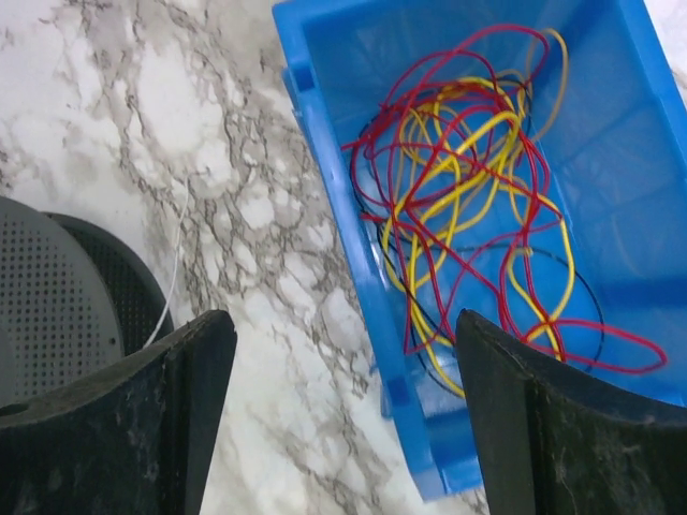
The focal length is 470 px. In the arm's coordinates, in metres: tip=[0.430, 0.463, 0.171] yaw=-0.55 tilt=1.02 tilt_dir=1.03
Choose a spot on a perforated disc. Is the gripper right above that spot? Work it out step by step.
Perforated disc: at (0, 278)
Going straight down, the gripper lands at: (357, 324)
Error right in the image ≈ -0.183 m
Error up in the image ≈ 0.024 m
Image right, in the arm's axes = (cos(yaw), sin(yaw)) = (cos(-0.55), sin(-0.55)) = (0.853, -0.523)
Image up, in the arm's axes = (-sin(yaw), cos(yaw)) = (0.523, 0.853)
Move = error right * image right + error up * image up = -0.183 * (0.853, -0.523) + 0.024 * (0.523, 0.853) = (-0.144, 0.116) m
New position = tip + move = (0.430, 0.463) + (-0.144, 0.116) = (0.286, 0.579) m
Length of the move = sqrt((-0.144)^2 + 0.116^2) = 0.185 m
Lined up (within 0.02 m)? 0.185 >= 0.02, so no
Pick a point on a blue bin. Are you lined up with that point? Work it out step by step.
Blue bin: at (664, 268)
Going straight down, the gripper lands at: (357, 324)
Error right in the image ≈ 0.148 m
Error up in the image ≈ 0.023 m
Image right, in the arm's axes = (cos(yaw), sin(yaw)) = (cos(-0.55), sin(-0.55)) = (0.853, -0.523)
Image up, in the arm's axes = (-sin(yaw), cos(yaw)) = (0.523, 0.853)
Move = error right * image right + error up * image up = 0.148 * (0.853, -0.523) + 0.023 * (0.523, 0.853) = (0.138, -0.058) m
New position = tip + move = (0.430, 0.463) + (0.138, -0.058) = (0.568, 0.405) m
Length of the move = sqrt(0.138^2 + (-0.058)^2) = 0.150 m
Lined up (within 0.02 m)? 0.150 >= 0.02, so no
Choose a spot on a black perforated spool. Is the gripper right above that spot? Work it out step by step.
Black perforated spool: at (133, 289)
Going straight down, the gripper lands at: (357, 324)
Error right in the image ≈ -0.141 m
Error up in the image ≈ 0.023 m
Image right, in the arm's axes = (cos(yaw), sin(yaw)) = (cos(-0.55), sin(-0.55)) = (0.853, -0.523)
Image up, in the arm's axes = (-sin(yaw), cos(yaw)) = (0.523, 0.853)
Move = error right * image right + error up * image up = -0.141 * (0.853, -0.523) + 0.023 * (0.523, 0.853) = (-0.108, 0.093) m
New position = tip + move = (0.430, 0.463) + (-0.108, 0.093) = (0.322, 0.556) m
Length of the move = sqrt((-0.108)^2 + 0.093^2) = 0.143 m
Lined up (within 0.02 m)? 0.143 >= 0.02, so no
